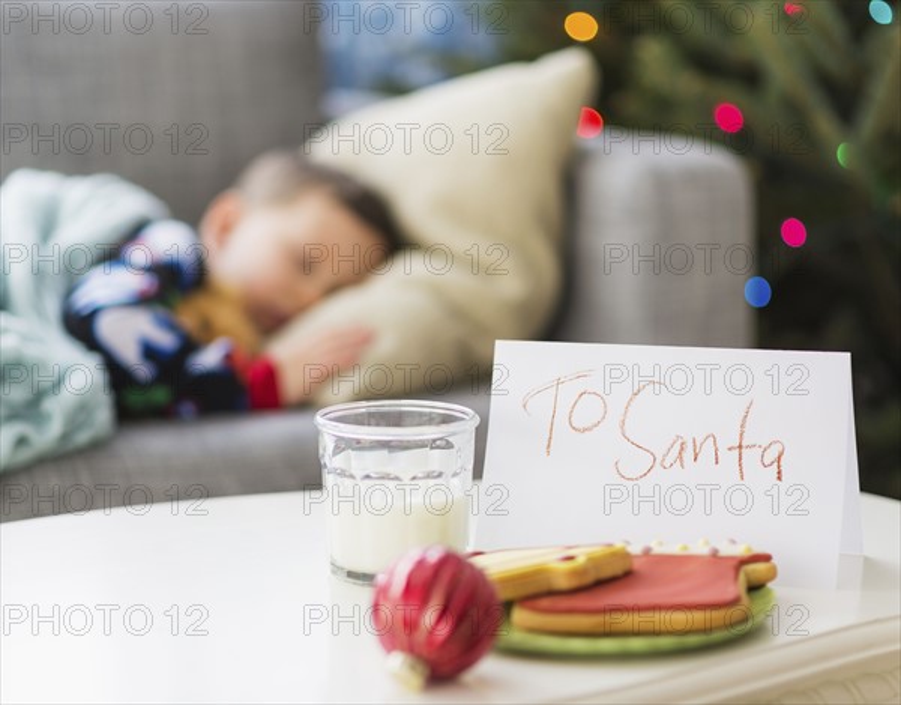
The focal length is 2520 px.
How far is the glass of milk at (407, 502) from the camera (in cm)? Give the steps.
Edges: (370, 400), (369, 581)
Actual span ≈ 9.9 cm
Apparent span = √((370 − 369)² + (581 − 400)²) = 181 px
Depth = focal length × actual span ÷ apparent span = 2520 × 9.9 ÷ 181 = 137.8 cm
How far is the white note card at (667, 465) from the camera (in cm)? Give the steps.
Edges: (485, 457), (859, 472)
Actual span ≈ 21.0 cm
Apparent span = √((859 − 485)² + (472 − 457)²) = 374 px
Depth = focal length × actual span ÷ apparent span = 2520 × 21.0 ÷ 374 = 141.5 cm
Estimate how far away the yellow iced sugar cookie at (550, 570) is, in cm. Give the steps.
Edges: (477, 567), (632, 555)
Actual span ≈ 8.0 cm
Apparent span = √((632 − 477)² + (567 − 555)²) = 155 px
Depth = focal length × actual span ÷ apparent span = 2520 × 8.0 ÷ 155 = 130.1 cm
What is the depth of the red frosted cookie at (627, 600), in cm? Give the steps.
Edges: (511, 606), (749, 601)
Actual span ≈ 12.1 cm
Apparent span = √((749 − 511)² + (606 − 601)²) = 238 px
Depth = focal length × actual span ÷ apparent span = 2520 × 12.1 ÷ 238 = 128.1 cm
